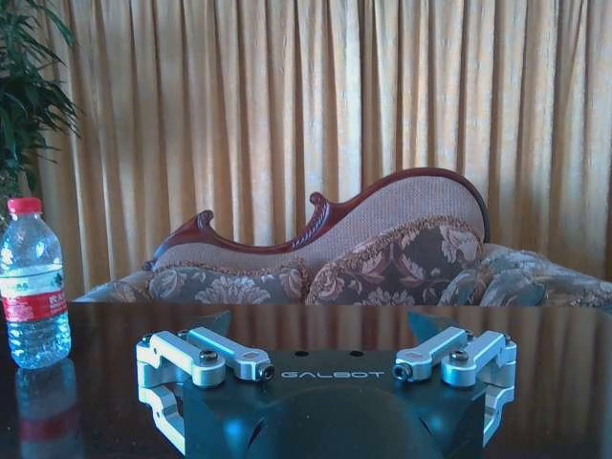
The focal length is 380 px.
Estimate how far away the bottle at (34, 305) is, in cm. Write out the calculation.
True span ≈ 20.9 cm
Endpoints: (22, 198), (42, 368)
Apparent span = √((42 - 22)² + (368 - 198)²) = 171 px
Distance = focal length · true span / apparent span = 380 · 20.9 / 171 = 46.4 cm
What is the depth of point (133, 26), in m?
2.29
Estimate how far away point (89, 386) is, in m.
0.41
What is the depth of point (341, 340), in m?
0.50
